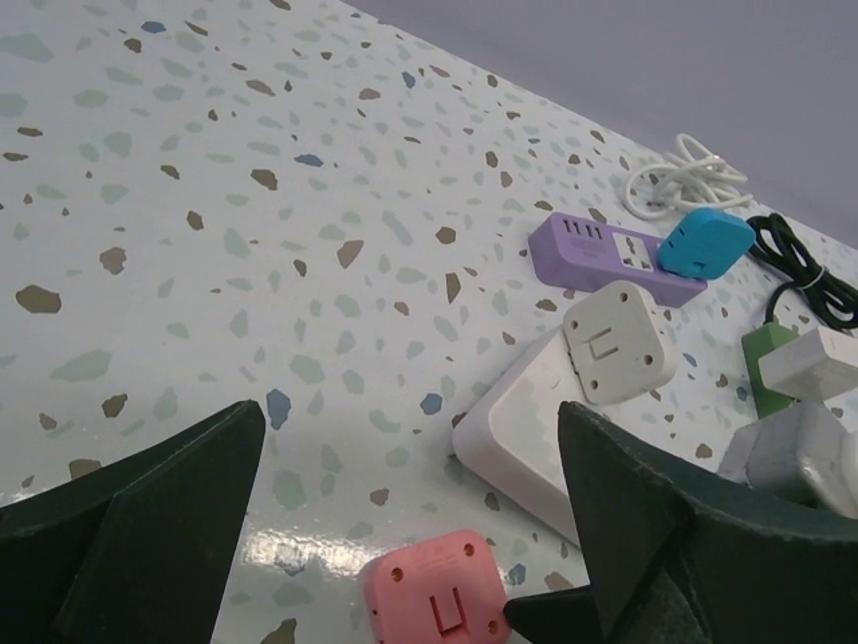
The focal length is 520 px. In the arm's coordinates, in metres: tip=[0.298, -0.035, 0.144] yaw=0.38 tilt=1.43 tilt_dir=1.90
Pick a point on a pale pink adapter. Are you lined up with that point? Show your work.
Pale pink adapter: pixel (433, 591)
Where the gripper would land if lowered vertically: (309, 517)
Offset right in the image ≈ 0.059 m
Offset up in the image ≈ -0.031 m
Image right, in the arm's axes = (cos(yaw), sin(yaw)) = (cos(0.38), sin(0.38)) = (0.929, 0.371)
Image up, in the arm's axes = (-sin(yaw), cos(yaw)) = (-0.371, 0.929)
Move = offset right * image right + offset up * image up = 0.059 * (0.929, 0.371) + (-0.031) * (-0.371, 0.929) = (0.066, -0.007) m
New position = tip + move = (0.298, -0.035) + (0.066, -0.007) = (0.364, -0.042) m
Distance to move = sqrt(0.066^2 + (-0.007)^2) = 0.066 m
Lined up (within 0.02 m)? 0.066 >= 0.02, so no
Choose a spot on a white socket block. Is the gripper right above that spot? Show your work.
White socket block: pixel (814, 368)
Where the gripper would land if lowered vertically: (309, 517)
Offset right in the image ≈ 0.339 m
Offset up in the image ≈ 0.120 m
Image right, in the arm's axes = (cos(yaw), sin(yaw)) = (cos(0.38), sin(0.38)) = (0.929, 0.371)
Image up, in the arm's axes = (-sin(yaw), cos(yaw)) = (-0.371, 0.929)
Move = offset right * image right + offset up * image up = 0.339 * (0.929, 0.371) + 0.120 * (-0.371, 0.929) = (0.270, 0.237) m
New position = tip + move = (0.298, -0.035) + (0.270, 0.237) = (0.568, 0.202) m
Distance to move = sqrt(0.270^2 + 0.237^2) = 0.359 m
Lined up (within 0.02 m)? 0.359 >= 0.02, so no
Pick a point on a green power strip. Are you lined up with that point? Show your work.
Green power strip: pixel (770, 336)
Where the gripper would land if lowered vertically: (309, 517)
Offset right in the image ≈ 0.371 m
Offset up in the image ≈ 0.179 m
Image right, in the arm's axes = (cos(yaw), sin(yaw)) = (cos(0.38), sin(0.38)) = (0.929, 0.371)
Image up, in the arm's axes = (-sin(yaw), cos(yaw)) = (-0.371, 0.929)
Move = offset right * image right + offset up * image up = 0.371 * (0.929, 0.371) + 0.179 * (-0.371, 0.929) = (0.278, 0.304) m
New position = tip + move = (0.298, -0.035) + (0.278, 0.304) = (0.576, 0.269) m
Distance to move = sqrt(0.278^2 + 0.304^2) = 0.412 m
Lined up (within 0.02 m)? 0.412 >= 0.02, so no
